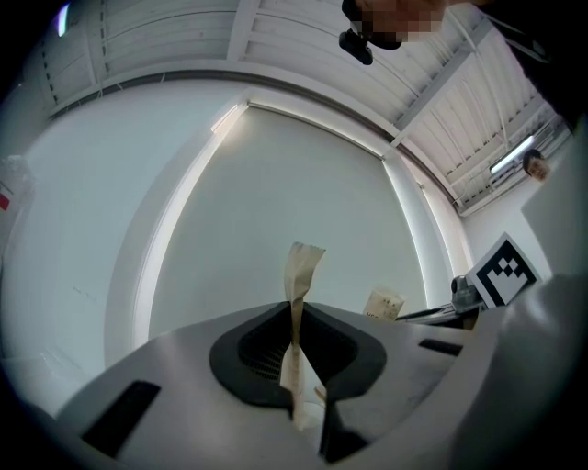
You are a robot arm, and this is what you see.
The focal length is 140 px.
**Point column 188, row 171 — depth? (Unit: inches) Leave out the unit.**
18.0

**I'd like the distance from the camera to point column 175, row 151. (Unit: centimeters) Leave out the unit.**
35.5

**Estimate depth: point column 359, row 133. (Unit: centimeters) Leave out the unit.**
120.1

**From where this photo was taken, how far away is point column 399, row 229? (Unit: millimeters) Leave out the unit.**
916

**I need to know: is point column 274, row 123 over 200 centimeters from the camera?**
no

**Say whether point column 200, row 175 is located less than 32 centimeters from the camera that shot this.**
no

